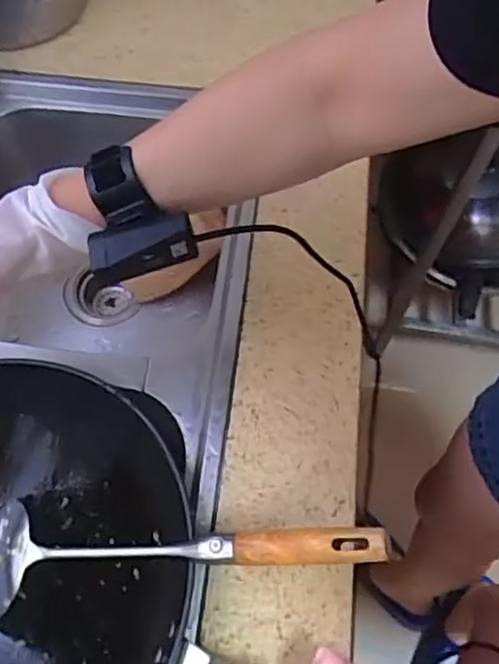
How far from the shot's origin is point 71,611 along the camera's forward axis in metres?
0.574

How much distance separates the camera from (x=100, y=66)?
77.6 cm

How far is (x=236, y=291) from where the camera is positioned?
0.629m

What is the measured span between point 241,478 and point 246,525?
3.7 centimetres

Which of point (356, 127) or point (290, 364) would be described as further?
point (290, 364)

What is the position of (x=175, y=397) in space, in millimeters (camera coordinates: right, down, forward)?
(-68, 59, 597)

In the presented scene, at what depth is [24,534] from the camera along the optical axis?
1.779 ft

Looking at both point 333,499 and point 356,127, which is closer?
point 356,127

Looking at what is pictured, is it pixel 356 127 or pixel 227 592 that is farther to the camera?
pixel 227 592

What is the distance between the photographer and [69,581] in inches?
23.31

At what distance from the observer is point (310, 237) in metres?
0.645

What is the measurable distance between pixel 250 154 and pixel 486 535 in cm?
61.3

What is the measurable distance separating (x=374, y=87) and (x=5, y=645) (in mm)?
539

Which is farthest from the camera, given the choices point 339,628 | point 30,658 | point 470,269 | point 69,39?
point 470,269

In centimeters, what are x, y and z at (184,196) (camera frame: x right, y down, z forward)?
(-4.4, -9.3, 43.0)

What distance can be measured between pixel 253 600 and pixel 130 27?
0.665m

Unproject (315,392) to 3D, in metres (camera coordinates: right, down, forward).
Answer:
(0.058, 0.053, 0.579)

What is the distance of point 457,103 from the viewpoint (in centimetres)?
32.3

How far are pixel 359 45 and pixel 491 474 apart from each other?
47.6 centimetres

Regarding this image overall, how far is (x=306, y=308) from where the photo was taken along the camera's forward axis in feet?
2.036

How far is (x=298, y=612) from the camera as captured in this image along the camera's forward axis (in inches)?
19.95

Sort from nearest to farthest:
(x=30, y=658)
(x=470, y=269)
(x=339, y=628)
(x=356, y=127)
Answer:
(x=356, y=127) < (x=339, y=628) < (x=30, y=658) < (x=470, y=269)

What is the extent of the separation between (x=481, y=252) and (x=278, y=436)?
2.504ft
